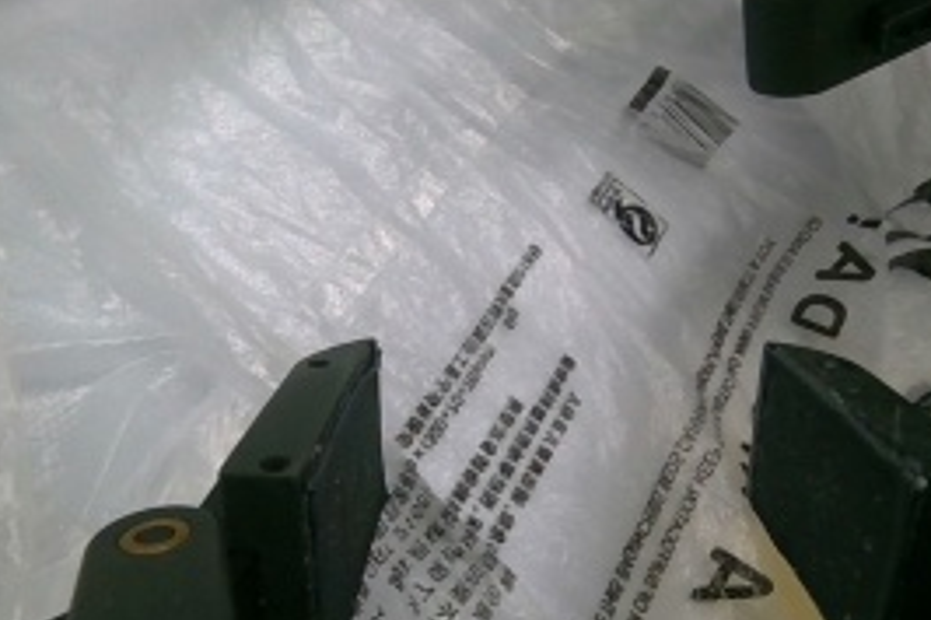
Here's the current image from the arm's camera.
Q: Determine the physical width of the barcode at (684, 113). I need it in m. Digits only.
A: 0.027
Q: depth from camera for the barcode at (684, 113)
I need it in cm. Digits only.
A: 21.2
